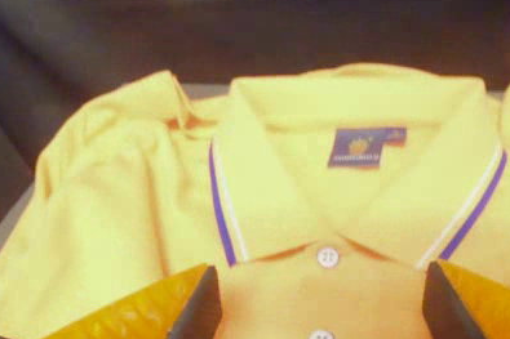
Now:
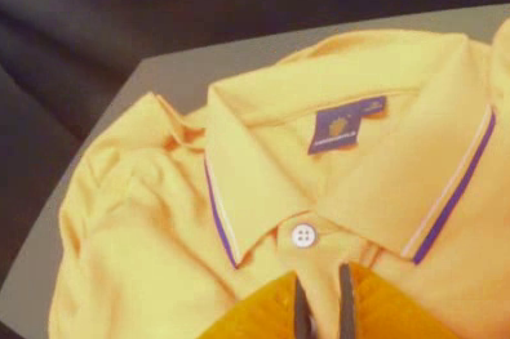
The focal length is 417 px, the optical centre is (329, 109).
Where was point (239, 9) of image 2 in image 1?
[217, 44]
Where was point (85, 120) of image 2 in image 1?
[29, 131]
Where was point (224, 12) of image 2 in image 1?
[200, 44]
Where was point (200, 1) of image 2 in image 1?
[179, 28]
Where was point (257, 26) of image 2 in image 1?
[232, 65]
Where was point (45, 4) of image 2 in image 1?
out of view
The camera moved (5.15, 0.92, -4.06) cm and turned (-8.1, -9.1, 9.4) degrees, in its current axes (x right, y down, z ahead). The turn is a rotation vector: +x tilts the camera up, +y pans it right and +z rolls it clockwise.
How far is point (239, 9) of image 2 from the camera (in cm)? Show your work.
Match in image 1: (217, 44)
Lens distortion: too large to triangulate
Estimated depth ≈ 66.2 cm
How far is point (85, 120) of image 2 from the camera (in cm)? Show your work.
Match in image 1: (29, 131)
Lens distortion: too large to triangulate
Estimated depth ≈ 89.8 cm
